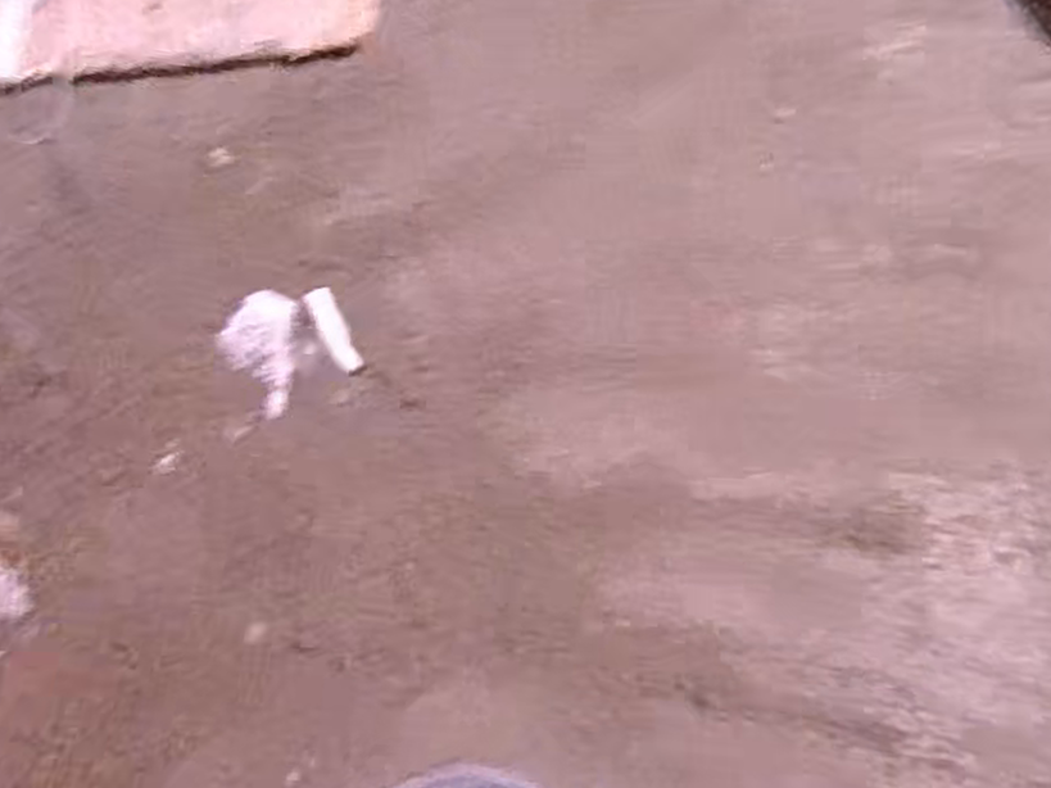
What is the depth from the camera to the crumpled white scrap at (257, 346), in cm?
48.3
